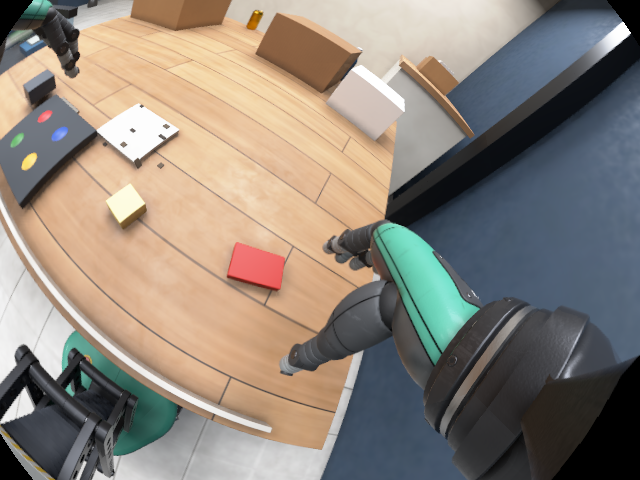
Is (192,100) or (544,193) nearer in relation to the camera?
(192,100)

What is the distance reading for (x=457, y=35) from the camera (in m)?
1.81

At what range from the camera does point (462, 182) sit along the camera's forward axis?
125.9cm

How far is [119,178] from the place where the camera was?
28.5 cm

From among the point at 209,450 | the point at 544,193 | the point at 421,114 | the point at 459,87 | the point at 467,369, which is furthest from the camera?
the point at 459,87

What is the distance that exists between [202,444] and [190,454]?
0.317ft

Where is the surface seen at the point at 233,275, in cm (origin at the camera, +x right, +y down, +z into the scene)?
(-13.3, 5.5, 32.8)

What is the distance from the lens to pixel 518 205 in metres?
0.89

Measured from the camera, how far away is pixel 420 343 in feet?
0.22

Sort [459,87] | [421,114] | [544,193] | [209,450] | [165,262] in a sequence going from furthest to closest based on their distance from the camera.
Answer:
[459,87]
[421,114]
[544,193]
[209,450]
[165,262]

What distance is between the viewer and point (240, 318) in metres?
0.32

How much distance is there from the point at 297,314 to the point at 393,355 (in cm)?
105.2

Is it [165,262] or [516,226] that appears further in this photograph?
[516,226]

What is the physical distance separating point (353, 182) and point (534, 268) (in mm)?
899

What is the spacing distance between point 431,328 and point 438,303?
10 mm

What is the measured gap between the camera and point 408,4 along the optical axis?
1.71 m

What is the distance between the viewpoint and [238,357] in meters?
0.29

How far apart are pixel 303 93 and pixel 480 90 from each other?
2510mm

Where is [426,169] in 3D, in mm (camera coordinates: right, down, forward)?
(1091, -722, 2057)

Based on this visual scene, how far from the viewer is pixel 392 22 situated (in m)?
2.02

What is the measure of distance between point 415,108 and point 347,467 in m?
2.34

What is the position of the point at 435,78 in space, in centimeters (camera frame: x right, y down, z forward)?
(109.5, -153.1, 155.2)

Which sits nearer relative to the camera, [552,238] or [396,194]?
[552,238]
